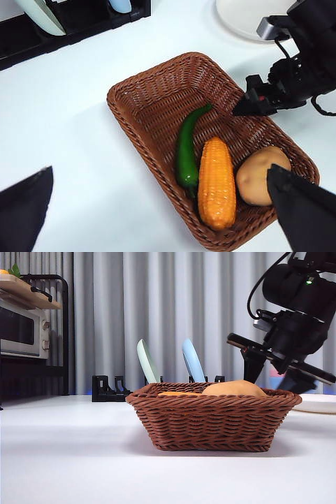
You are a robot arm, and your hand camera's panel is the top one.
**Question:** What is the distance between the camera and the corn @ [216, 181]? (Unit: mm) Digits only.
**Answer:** 430

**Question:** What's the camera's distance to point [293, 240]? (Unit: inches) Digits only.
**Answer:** 4.6

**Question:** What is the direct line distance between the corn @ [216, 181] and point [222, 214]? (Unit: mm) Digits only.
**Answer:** 47

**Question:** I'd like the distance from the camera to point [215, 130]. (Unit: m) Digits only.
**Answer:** 0.531

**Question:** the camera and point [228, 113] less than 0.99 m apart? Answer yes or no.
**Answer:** yes

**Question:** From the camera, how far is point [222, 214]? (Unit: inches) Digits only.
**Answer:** 15.7

